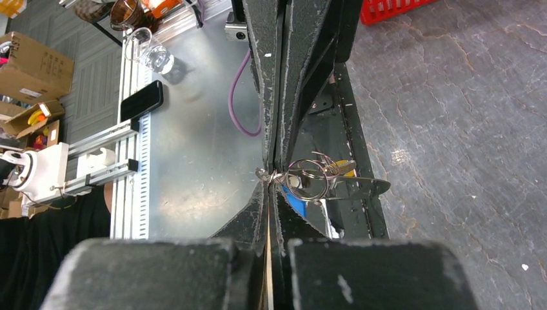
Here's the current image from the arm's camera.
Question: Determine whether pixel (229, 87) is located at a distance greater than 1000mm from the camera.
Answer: no

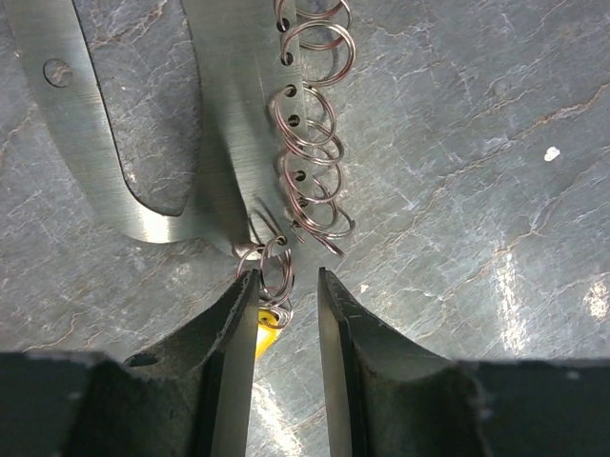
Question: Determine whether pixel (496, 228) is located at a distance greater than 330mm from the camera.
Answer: no

